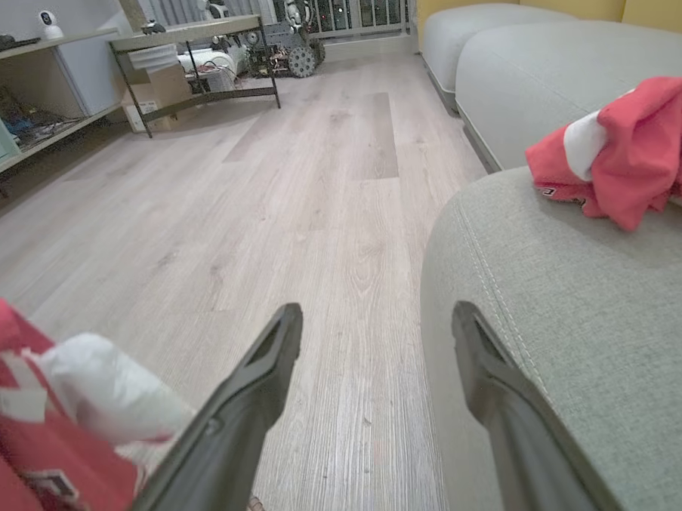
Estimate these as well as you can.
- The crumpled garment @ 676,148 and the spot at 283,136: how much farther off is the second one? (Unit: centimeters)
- 158 cm
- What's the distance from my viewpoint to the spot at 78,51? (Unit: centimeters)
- 188 cm
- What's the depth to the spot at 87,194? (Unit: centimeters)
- 158 cm
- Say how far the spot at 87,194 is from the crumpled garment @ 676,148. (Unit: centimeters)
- 184 cm
